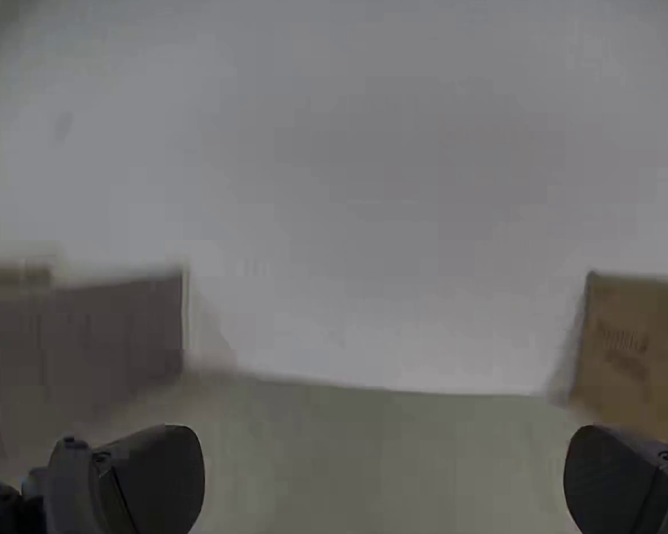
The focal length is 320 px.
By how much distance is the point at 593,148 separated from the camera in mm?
913

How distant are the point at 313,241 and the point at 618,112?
135.3 cm

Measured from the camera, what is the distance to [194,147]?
1.195 meters

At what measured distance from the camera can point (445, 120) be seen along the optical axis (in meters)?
1.021

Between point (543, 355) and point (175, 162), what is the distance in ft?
5.308

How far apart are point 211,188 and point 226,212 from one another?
120 millimetres

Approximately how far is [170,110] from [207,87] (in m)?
0.195

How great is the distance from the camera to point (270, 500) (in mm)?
516

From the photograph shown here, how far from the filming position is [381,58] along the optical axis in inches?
41.44

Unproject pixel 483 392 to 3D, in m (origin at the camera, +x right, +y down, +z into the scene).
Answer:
(0.524, 0.451, 1.014)

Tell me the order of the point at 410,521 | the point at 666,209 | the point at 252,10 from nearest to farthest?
the point at 410,521 < the point at 666,209 < the point at 252,10

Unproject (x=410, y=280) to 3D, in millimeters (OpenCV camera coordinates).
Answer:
(255, 45, 1061)

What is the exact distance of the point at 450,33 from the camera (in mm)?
998

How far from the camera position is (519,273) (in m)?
0.993

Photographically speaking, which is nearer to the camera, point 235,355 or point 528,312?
point 528,312

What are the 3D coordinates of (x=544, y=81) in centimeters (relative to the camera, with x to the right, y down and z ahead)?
(78.1, -74.0, 93.5)

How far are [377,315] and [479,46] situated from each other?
1.105m

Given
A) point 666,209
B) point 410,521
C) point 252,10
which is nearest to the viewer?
point 410,521

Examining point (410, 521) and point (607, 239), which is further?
point (607, 239)

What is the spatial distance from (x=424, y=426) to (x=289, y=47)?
143.9 cm

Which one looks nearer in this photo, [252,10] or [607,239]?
[607,239]

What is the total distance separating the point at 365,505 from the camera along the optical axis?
1.643 feet

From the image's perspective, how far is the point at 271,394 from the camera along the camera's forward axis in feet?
3.492
